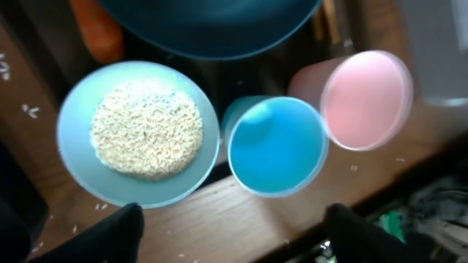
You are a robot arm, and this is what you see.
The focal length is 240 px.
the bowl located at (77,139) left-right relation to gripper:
left
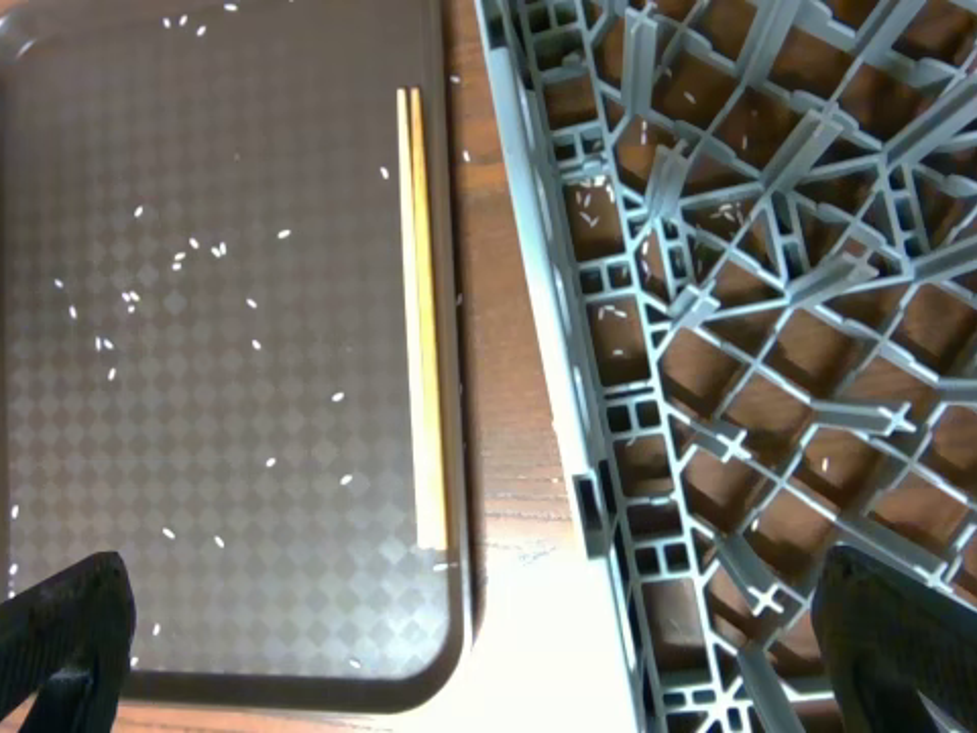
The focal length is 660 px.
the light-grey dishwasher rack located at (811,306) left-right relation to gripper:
right
